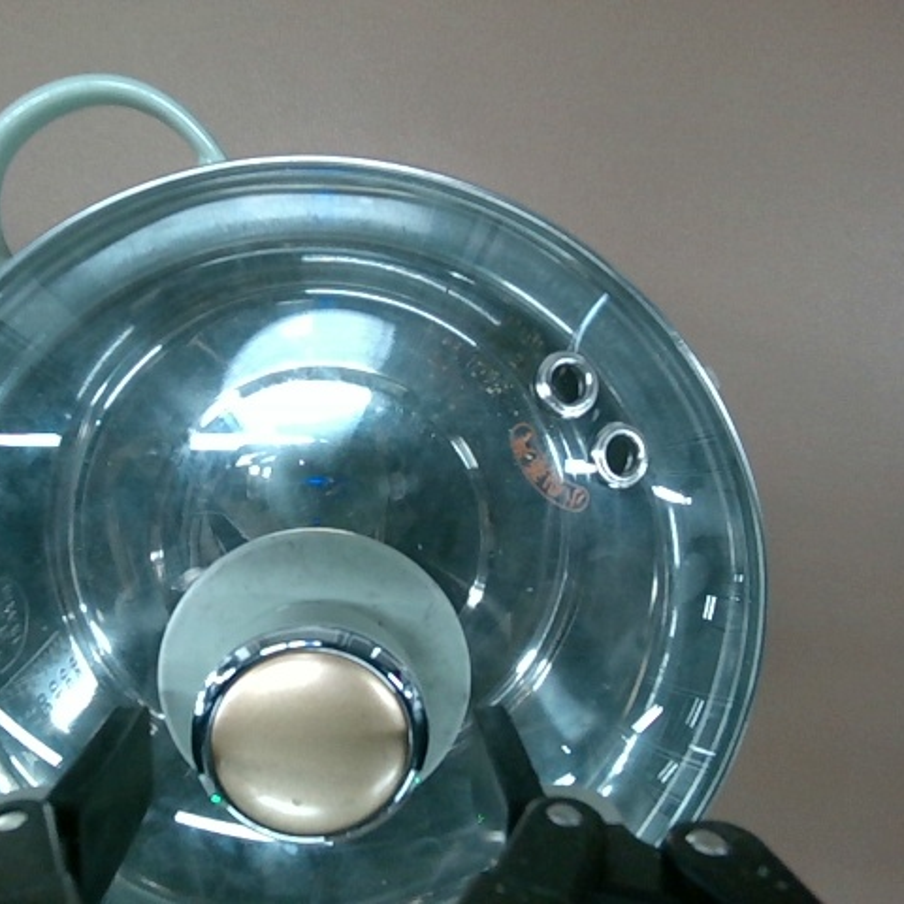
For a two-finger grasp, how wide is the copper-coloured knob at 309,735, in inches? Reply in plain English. The copper-coloured knob at 309,735 is roughly 1.6 inches across.
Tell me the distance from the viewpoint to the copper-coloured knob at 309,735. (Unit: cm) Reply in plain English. The copper-coloured knob at 309,735 is at a depth of 14.0 centimetres.
